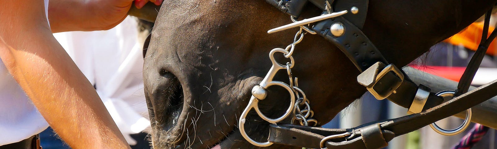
the depth at the metal hardware near [307, 21]? Give it in mm.

965 mm

Distance from camera to the metal ring near [458, 128]: does it exceed 700 mm?

Yes

How far into the scene is point [300, 18], counting from the camera? Give it in mm.

987 mm

How far off is point [23, 127] from whoever took this picture? Give it in mm.

1094 mm

